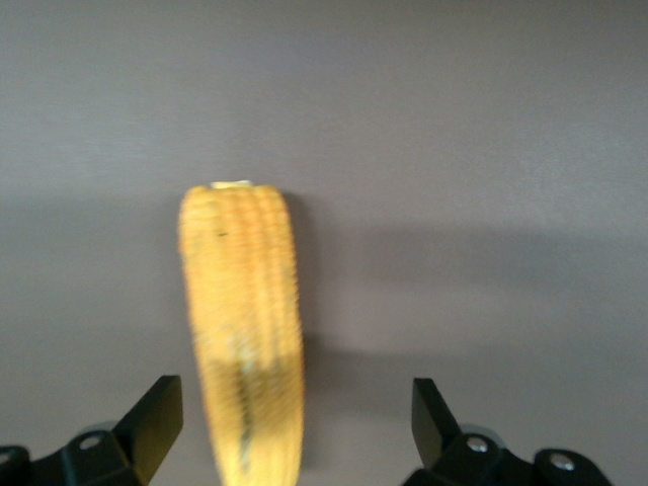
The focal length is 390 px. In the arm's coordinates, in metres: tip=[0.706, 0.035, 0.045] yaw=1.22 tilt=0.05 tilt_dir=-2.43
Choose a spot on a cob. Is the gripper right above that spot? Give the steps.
Cob: pixel (245, 349)
Where the gripper would land: (302, 380)
Offset right in the image: about -0.021 m
Offset up in the image: about 0.019 m
Image right, in the arm's axes = (cos(yaw), sin(yaw)) = (cos(1.22), sin(1.22)) = (0.344, 0.939)
Image up, in the arm's axes = (-sin(yaw), cos(yaw)) = (-0.939, 0.344)
Move = offset right * image right + offset up * image up = -0.021 * (0.344, 0.939) + 0.019 * (-0.939, 0.344) = (-0.025, -0.013) m
New position = tip + move = (0.706, 0.035) + (-0.025, -0.013) = (0.681, 0.022) m
Length of the move = sqrt((-0.025)^2 + (-0.013)^2) = 0.028 m
Lined up (within 0.02 m)? 0.028 >= 0.02, so no
